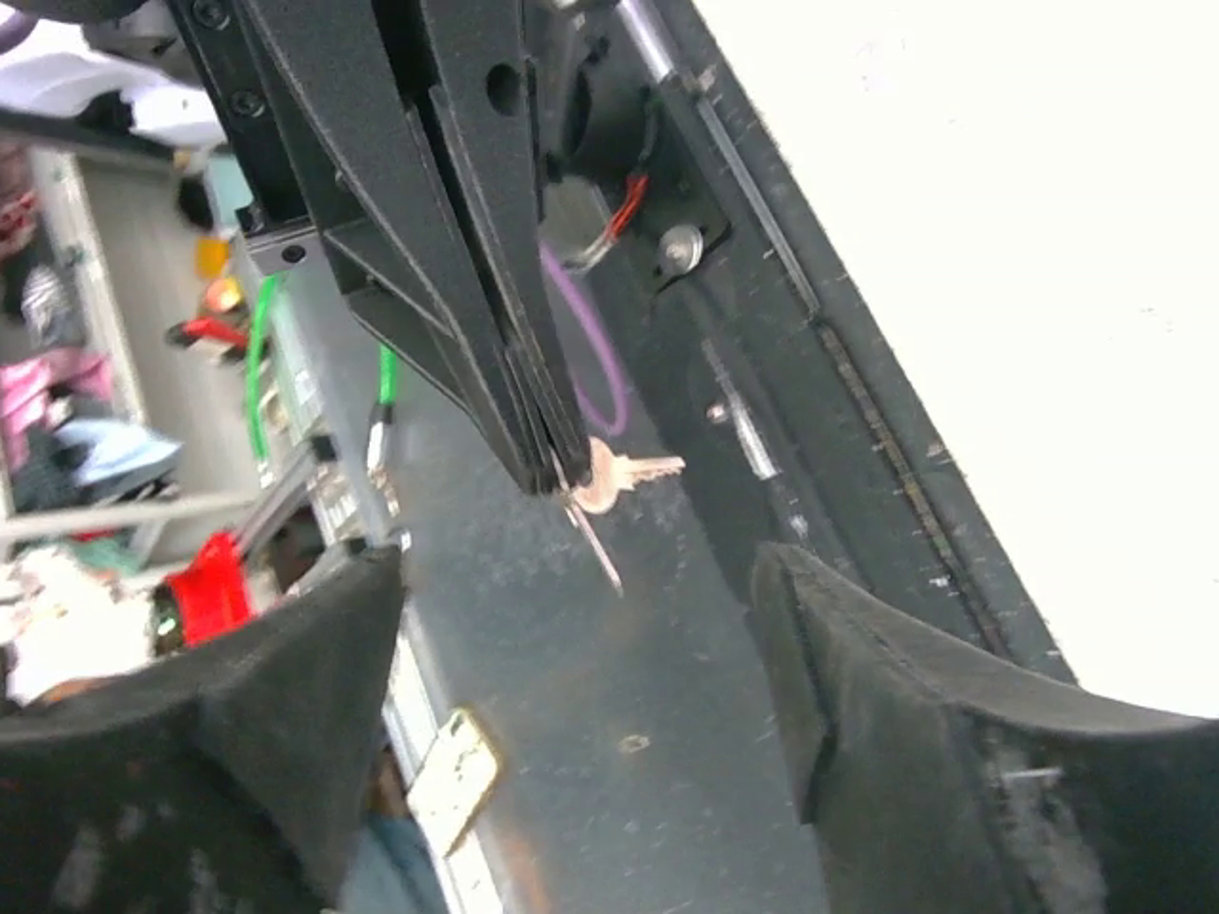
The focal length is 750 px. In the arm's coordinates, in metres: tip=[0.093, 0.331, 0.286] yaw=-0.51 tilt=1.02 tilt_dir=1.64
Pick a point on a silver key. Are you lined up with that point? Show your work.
Silver key: pixel (616, 475)
Going straight down, the gripper lands at: (992, 464)
Gap right in the picture ≈ -0.016 m
Gap up in the picture ≈ 0.014 m
Picture right, in the arm's axes = (cos(yaw), sin(yaw)) = (cos(-0.51), sin(-0.51)) = (0.873, -0.488)
Picture up, in the arm's axes = (-sin(yaw), cos(yaw)) = (0.488, 0.873)
Move = gap right × picture right + gap up × picture up = -0.016 × (0.873, -0.488) + 0.014 × (0.488, 0.873) = (-0.007, 0.020) m
New position = tip + move = (0.093, 0.331) + (-0.007, 0.020) = (0.086, 0.351) m
Distance to move = √((-0.007)² + 0.020²) = 0.021 m
Lined up (within 0.02 m)? 0.021 ≥ 0.02, so no
